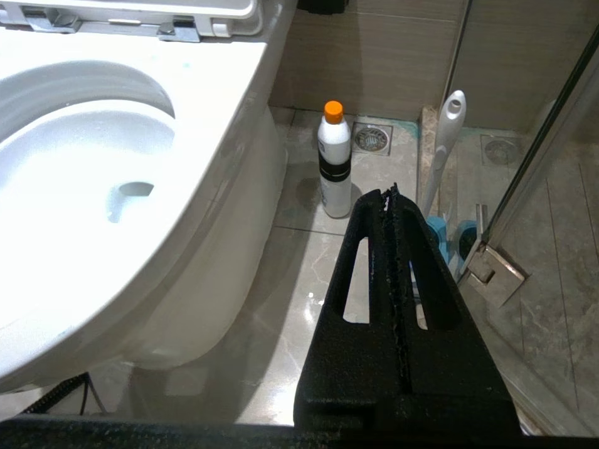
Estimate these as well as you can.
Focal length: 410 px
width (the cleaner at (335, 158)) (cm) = 5.8
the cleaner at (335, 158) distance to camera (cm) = 74.2
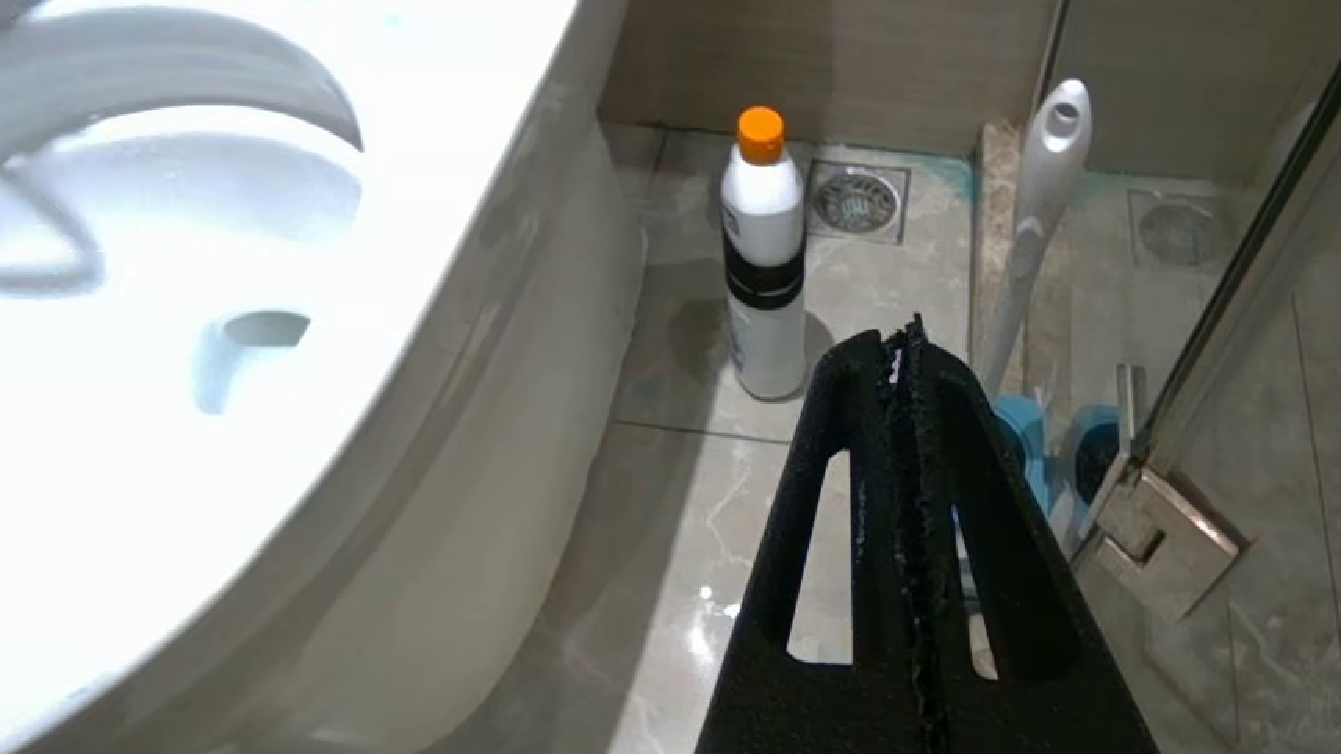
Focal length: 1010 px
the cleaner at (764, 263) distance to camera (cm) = 74.9
